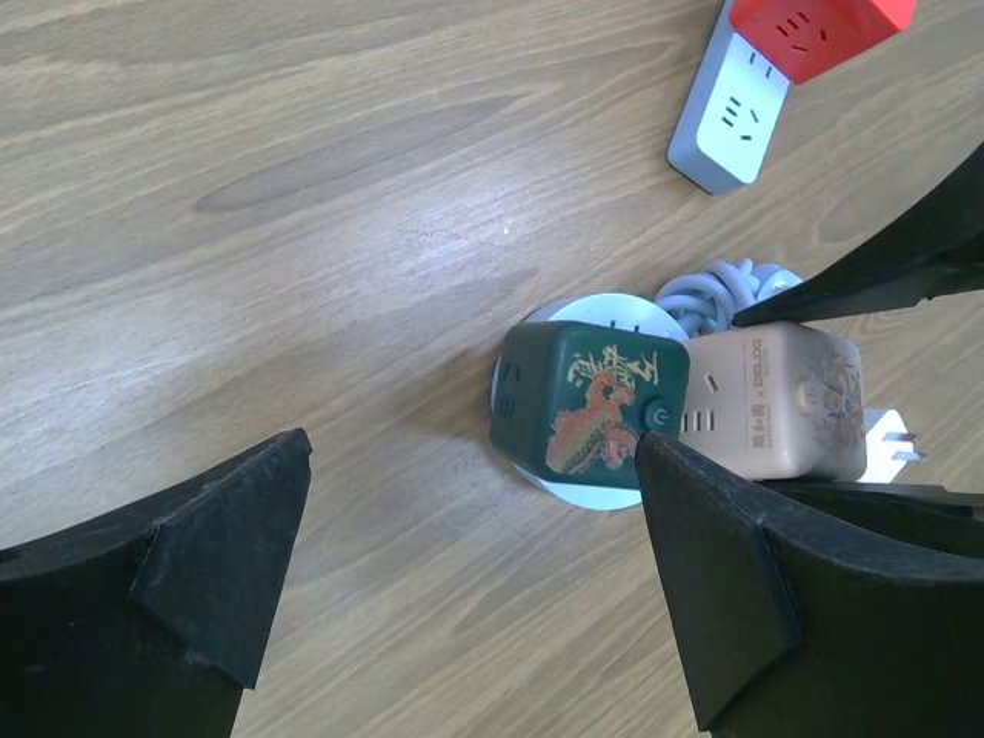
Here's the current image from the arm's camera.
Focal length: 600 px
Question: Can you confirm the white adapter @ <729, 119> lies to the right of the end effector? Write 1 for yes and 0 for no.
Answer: 1

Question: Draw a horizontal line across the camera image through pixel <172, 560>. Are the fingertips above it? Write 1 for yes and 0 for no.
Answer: 1

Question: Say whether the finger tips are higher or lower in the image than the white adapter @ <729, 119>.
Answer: lower

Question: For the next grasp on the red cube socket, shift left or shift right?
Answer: right

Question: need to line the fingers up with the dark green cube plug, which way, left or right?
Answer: right

